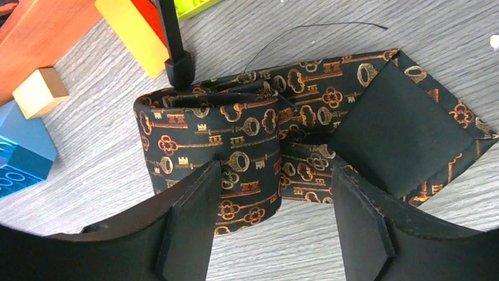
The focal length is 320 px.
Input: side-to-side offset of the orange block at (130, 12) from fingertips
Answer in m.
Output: 0.082 meters to the left or so.
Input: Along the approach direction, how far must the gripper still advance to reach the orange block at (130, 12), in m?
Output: Approx. 0.085 meters.
